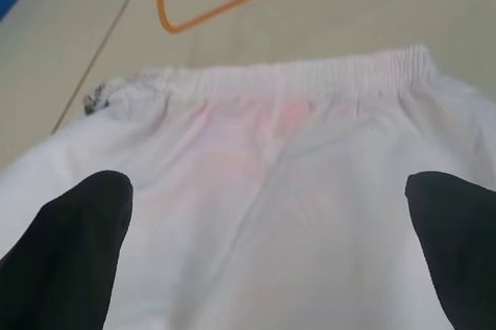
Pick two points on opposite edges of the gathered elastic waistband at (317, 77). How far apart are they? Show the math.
True size ≈ 18.9 cm
Opposite edges: (157, 91), (434, 67)
Apparent size = √((434 - 157)² + (91 - 67)²) = 278 px
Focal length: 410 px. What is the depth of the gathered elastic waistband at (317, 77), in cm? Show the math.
Distance = focal length · true size / apparent size = 410 · 18.9 / 278 = 27.9 cm
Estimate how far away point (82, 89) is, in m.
0.381
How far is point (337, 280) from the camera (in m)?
0.182
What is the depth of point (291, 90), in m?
0.284
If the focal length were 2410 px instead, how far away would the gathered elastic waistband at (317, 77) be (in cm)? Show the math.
Distance = focal length · true size / apparent size = 2410 · 18.9 / 278 = 163.8 cm
